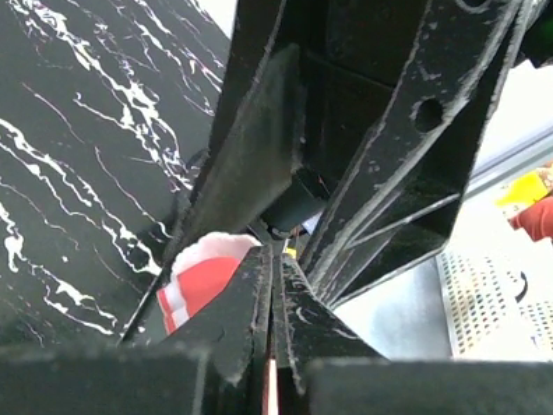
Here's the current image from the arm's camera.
The range from the camera to the spot at pixel (122,245) is 35.0cm.
Along the camera's viewing axis, the spot at pixel (448,200) is 17.9cm out.
Between the spot at pixel (461,305) and the spot at pixel (412,7), the more distant from the lens is the spot at pixel (461,305).
